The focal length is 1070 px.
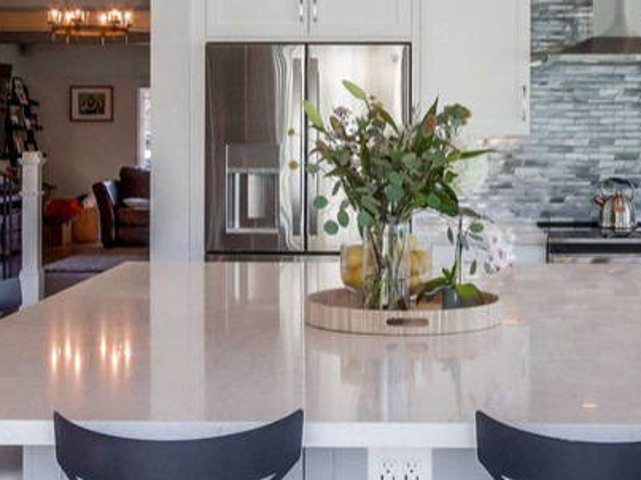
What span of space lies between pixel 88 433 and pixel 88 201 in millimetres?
11744

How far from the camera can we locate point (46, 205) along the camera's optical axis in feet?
39.8

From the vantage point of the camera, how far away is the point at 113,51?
47.6ft

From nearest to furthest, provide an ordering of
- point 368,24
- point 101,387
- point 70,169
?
point 101,387 → point 368,24 → point 70,169

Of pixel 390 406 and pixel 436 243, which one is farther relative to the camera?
pixel 436 243

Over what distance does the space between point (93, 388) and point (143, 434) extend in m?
0.26

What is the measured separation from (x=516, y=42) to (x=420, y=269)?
8.65 feet

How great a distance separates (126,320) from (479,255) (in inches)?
34.7

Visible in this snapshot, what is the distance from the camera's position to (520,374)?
2.07 meters

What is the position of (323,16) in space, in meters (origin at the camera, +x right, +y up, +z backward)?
(0.01, 1.02, -4.81)

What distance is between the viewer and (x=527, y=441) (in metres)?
1.59

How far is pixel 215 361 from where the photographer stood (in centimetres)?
223

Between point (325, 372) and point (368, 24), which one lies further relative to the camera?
point (368, 24)

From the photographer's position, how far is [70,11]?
10.4m

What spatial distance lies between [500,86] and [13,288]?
2.70 m

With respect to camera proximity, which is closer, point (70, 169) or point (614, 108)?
point (614, 108)

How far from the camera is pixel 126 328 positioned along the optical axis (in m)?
2.60

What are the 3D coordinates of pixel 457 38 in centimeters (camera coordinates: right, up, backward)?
(66, 96, -503)

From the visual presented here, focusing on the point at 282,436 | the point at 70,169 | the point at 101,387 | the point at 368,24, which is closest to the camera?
the point at 282,436

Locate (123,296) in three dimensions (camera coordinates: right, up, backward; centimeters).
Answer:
(-55, -15, -307)

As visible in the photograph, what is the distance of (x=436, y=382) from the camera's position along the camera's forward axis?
203cm

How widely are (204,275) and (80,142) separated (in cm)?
1166

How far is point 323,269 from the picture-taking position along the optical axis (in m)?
3.53
